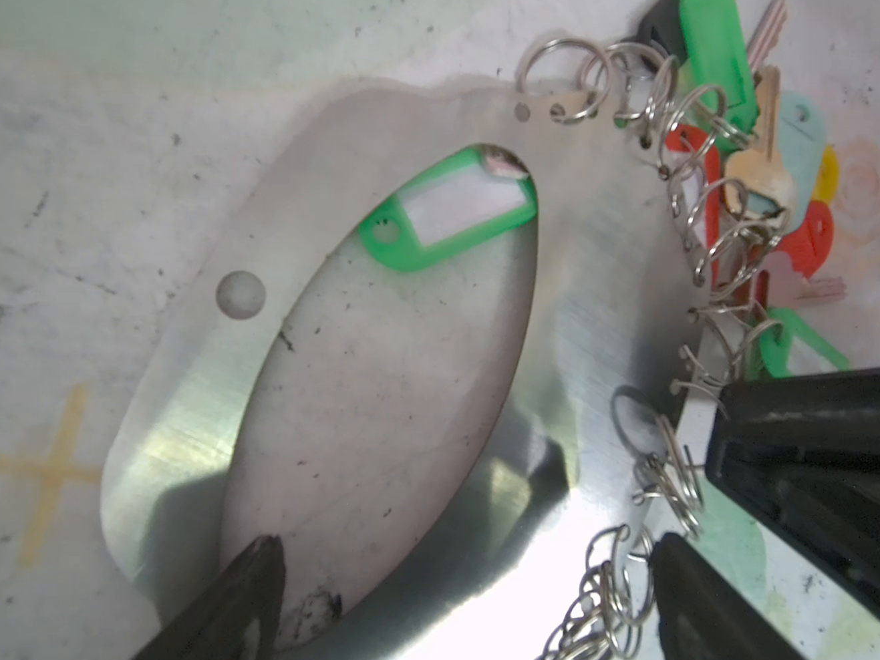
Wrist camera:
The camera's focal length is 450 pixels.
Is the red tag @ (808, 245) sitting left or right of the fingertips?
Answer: right
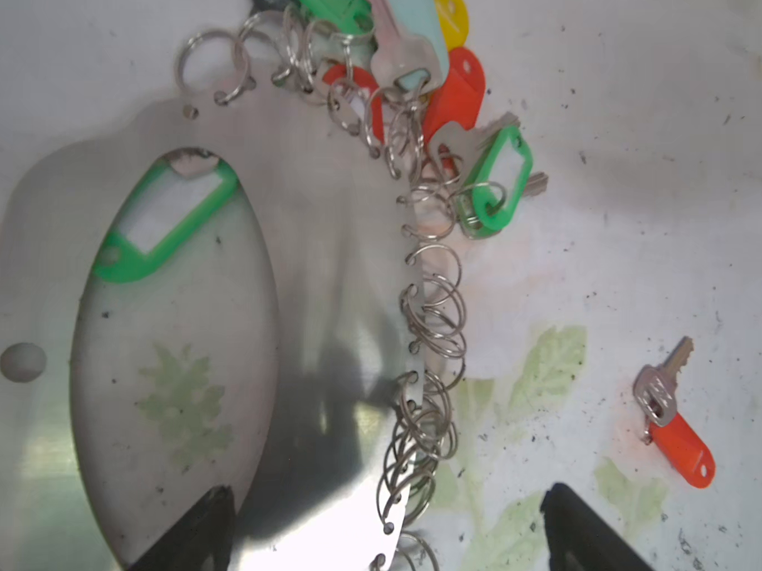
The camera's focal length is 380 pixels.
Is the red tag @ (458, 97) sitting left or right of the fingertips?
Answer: right
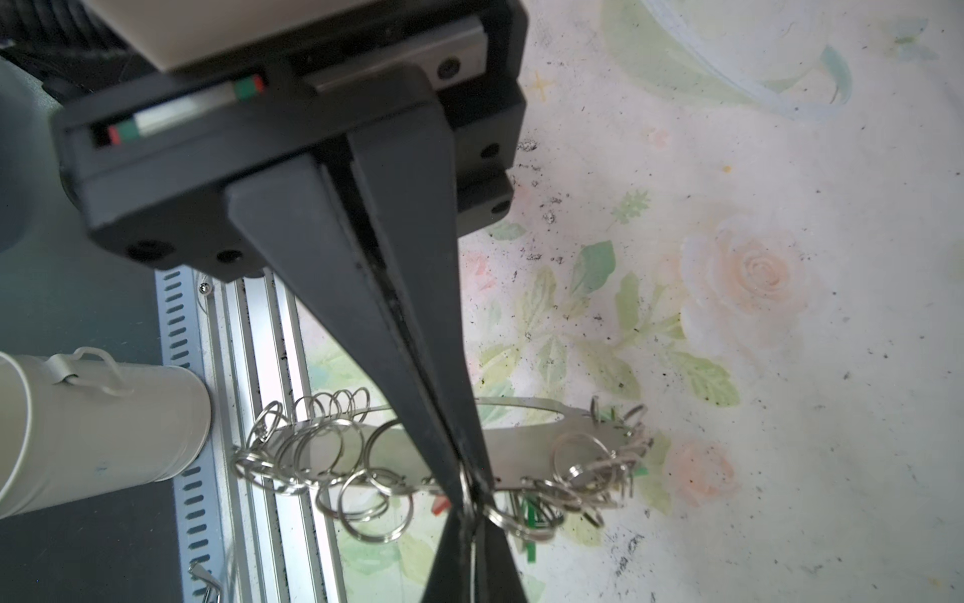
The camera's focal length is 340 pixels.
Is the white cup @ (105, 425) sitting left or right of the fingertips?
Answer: left
